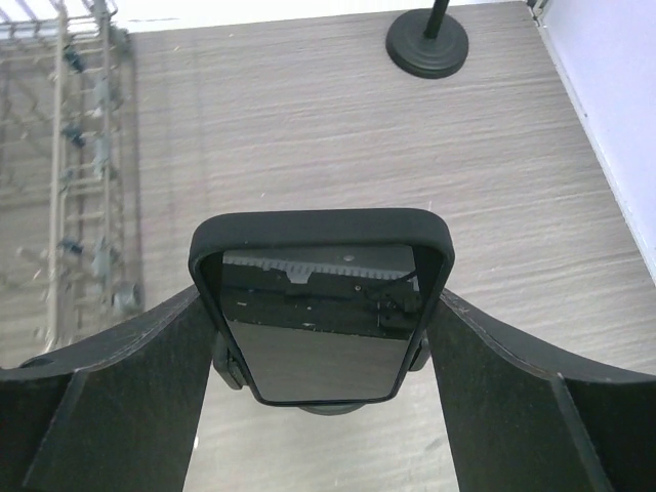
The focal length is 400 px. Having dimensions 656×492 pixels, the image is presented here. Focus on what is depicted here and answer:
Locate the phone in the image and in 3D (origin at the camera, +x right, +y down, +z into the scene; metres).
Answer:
[323,328], at (-0.002, 0.030, 0.144)

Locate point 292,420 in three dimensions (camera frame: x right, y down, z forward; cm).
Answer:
(-3.5, 16.6, 37.8)

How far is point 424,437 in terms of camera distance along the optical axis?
0.380 metres

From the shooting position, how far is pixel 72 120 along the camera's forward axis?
471 mm

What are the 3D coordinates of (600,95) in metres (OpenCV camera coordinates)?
(0.359, -0.199, 0.526)

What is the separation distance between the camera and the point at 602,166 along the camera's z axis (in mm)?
502

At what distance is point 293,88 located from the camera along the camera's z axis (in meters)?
0.514

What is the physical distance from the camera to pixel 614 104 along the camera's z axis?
51.0cm

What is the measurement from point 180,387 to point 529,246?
0.441 meters

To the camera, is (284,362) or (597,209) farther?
(597,209)

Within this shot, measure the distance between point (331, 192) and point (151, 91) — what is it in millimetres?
263

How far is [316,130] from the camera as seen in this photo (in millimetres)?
493

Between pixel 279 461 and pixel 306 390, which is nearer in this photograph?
pixel 306 390

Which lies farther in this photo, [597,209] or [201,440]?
[597,209]

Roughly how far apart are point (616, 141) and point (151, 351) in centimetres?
60.3

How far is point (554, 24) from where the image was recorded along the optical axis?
0.591 m

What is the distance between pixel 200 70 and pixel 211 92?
4.0cm

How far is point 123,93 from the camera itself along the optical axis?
1.615ft
